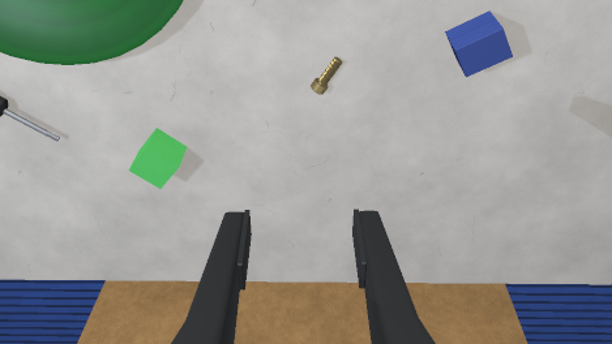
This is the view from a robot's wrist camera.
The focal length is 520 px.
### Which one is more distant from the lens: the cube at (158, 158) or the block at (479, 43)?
The cube is the more distant one.

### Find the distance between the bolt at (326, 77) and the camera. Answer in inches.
15.7 in from the camera.

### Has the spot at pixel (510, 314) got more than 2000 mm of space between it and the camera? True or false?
false

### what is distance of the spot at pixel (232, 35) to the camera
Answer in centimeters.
That's 39.2 cm.

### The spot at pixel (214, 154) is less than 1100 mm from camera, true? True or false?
true

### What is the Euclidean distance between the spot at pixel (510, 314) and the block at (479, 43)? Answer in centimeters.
About 61.9 cm.

